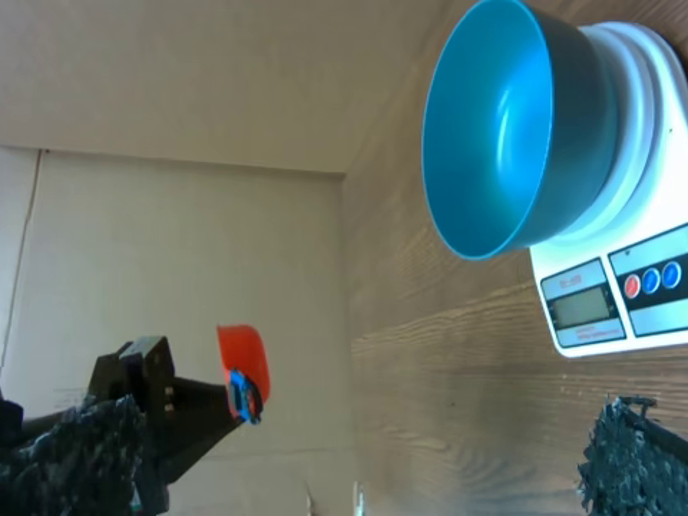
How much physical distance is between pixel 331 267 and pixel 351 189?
19.9 cm

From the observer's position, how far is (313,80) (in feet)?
2.37

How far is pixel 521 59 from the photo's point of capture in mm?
330

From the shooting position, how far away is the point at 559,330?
0.35 m

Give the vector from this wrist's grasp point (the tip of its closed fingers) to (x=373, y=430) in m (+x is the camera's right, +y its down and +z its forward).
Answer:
(0.052, 0.296, 0.795)

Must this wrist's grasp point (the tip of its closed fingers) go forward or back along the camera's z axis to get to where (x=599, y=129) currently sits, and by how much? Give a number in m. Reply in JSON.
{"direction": "forward", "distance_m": 0.153}

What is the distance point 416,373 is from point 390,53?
46.7 cm

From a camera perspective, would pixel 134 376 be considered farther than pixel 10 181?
No

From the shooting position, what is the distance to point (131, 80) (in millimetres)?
705

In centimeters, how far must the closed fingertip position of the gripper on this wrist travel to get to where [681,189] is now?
24.6

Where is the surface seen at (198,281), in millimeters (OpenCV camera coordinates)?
(-313, 51, 1027)

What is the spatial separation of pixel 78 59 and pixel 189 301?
1.690 feet

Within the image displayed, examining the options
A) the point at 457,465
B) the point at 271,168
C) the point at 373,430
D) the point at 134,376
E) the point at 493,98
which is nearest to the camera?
the point at 134,376

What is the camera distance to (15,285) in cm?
95.3

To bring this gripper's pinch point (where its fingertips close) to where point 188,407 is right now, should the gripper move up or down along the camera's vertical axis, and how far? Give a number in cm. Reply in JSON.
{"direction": "down", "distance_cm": 6.8}

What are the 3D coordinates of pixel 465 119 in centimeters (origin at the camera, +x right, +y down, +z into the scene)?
(10.0, -11.4, 37.7)

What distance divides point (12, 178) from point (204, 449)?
94.3 centimetres

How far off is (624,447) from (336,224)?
1.06 meters

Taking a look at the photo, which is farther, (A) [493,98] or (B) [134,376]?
(A) [493,98]

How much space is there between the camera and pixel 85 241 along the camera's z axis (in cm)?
99.4

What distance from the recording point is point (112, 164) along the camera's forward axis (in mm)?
1038

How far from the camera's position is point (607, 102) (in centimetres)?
24.9

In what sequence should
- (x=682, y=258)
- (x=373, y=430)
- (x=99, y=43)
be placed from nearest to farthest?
(x=682, y=258), (x=99, y=43), (x=373, y=430)

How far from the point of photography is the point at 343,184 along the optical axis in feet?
3.65

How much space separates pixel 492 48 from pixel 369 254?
1.946 feet

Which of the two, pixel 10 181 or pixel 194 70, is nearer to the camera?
pixel 194 70

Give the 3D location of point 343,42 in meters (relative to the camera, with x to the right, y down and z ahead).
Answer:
(0.000, -0.299, 0.641)
